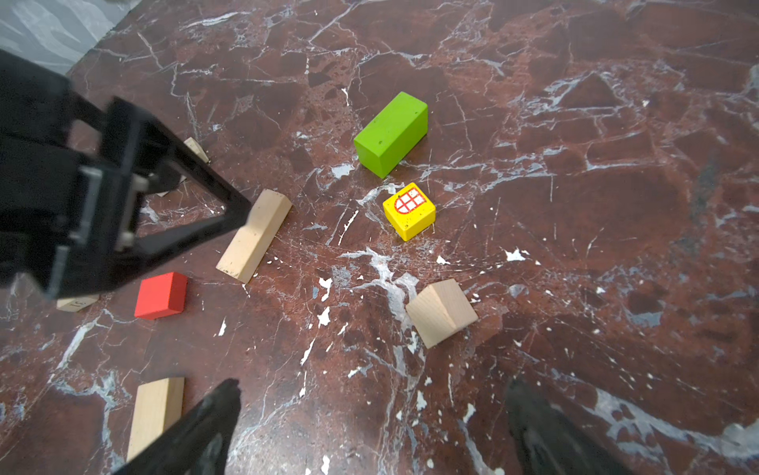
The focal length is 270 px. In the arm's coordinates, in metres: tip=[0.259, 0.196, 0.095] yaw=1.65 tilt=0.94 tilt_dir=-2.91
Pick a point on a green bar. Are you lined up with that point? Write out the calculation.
Green bar: at (396, 129)
Going straight down, the gripper lands at: (395, 387)
Error right in the picture ≈ 0.014 m
Error up in the picture ≈ 0.174 m
Picture right, in the arm's axes = (cos(yaw), sin(yaw)) = (cos(1.65), sin(1.65)) = (-0.079, 0.997)
Picture up, in the arm's axes = (-sin(yaw), cos(yaw)) = (-0.997, -0.079)
Move = error right × picture right + error up × picture up = 0.014 × (-0.079, 0.997) + 0.174 × (-0.997, -0.079) = (-0.175, 0.000) m
Goal = tip + move = (0.259, 0.196) + (-0.175, 0.000) = (0.084, 0.196) m
Distance to move = √((-0.175)² + 0.000²) = 0.175 m
Lined up (within 0.02 m)? 0.175 ≥ 0.02, so no
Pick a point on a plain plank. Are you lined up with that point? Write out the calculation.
Plain plank: at (243, 254)
Going straight down, the gripper lands at: (395, 387)
Error right in the picture ≈ -0.115 m
Error up in the picture ≈ 0.090 m
Picture right, in the arm's axes = (cos(yaw), sin(yaw)) = (cos(1.65), sin(1.65)) = (-0.079, 0.997)
Picture up, in the arm's axes = (-sin(yaw), cos(yaw)) = (-0.997, -0.079)
Move = error right × picture right + error up × picture up = -0.115 × (-0.079, 0.997) + 0.090 × (-0.997, -0.079) = (-0.081, -0.122) m
Goal = tip + move = (0.259, 0.196) + (-0.081, -0.122) = (0.178, 0.074) m
Distance to move = √((-0.081)² + (-0.122)²) = 0.146 m
Lined up (within 0.02 m)? 0.146 ≥ 0.02, so no
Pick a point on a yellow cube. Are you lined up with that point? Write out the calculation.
Yellow cube: at (409, 208)
Going straight down, the gripper lands at: (395, 387)
Error right in the picture ≈ 0.019 m
Error up in the picture ≈ 0.110 m
Picture right, in the arm's axes = (cos(yaw), sin(yaw)) = (cos(1.65), sin(1.65)) = (-0.079, 0.997)
Picture up, in the arm's axes = (-sin(yaw), cos(yaw)) = (-0.997, -0.079)
Move = error right × picture right + error up × picture up = 0.019 × (-0.079, 0.997) + 0.110 × (-0.997, -0.079) = (-0.111, 0.010) m
Goal = tip + move = (0.259, 0.196) + (-0.111, 0.010) = (0.148, 0.206) m
Distance to move = √((-0.111)² + 0.010²) = 0.111 m
Lined up (within 0.02 m)? 0.111 ≥ 0.02, so no
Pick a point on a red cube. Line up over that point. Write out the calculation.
Red cube: at (162, 289)
Going straight down, the gripper lands at: (395, 387)
Error right in the picture ≈ -0.184 m
Error up in the picture ≈ 0.068 m
Picture right, in the arm's axes = (cos(yaw), sin(yaw)) = (cos(1.65), sin(1.65)) = (-0.079, 0.997)
Picture up, in the arm's axes = (-sin(yaw), cos(yaw)) = (-0.997, -0.079)
Move = error right × picture right + error up × picture up = -0.184 × (-0.079, 0.997) + 0.068 × (-0.997, -0.079) = (-0.053, -0.189) m
Goal = tip + move = (0.259, 0.196) + (-0.053, -0.189) = (0.206, 0.007) m
Distance to move = √((-0.053)² + (-0.189)²) = 0.196 m
Lined up before moving (within 0.02 m)? 0.196 ≥ 0.02, so no
